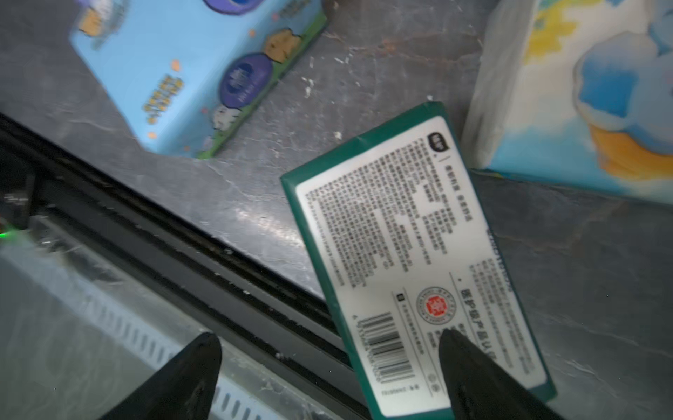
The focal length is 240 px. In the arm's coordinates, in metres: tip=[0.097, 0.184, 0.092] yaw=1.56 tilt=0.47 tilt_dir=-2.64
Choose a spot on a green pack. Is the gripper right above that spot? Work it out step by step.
Green pack: at (400, 241)
Where the gripper would land: (344, 310)
Offset right in the image ≈ 0.028 m
Offset up in the image ≈ 0.035 m
Image right, in the arm's axes = (cos(yaw), sin(yaw)) = (cos(1.56), sin(1.56)) = (0.011, 1.000)
Image up, in the arm's axes = (-sin(yaw), cos(yaw)) = (-1.000, 0.011)
Move = offset right * image right + offset up * image up = 0.028 * (0.011, 1.000) + 0.035 * (-1.000, 0.011) = (-0.035, 0.028) m
Target = tip + move = (0.097, 0.184) + (-0.035, 0.028) = (0.062, 0.212) m
Distance to move = sqrt((-0.035)^2 + 0.028^2) = 0.045 m
Lined up (within 0.02 m)? 0.045 >= 0.02, so no
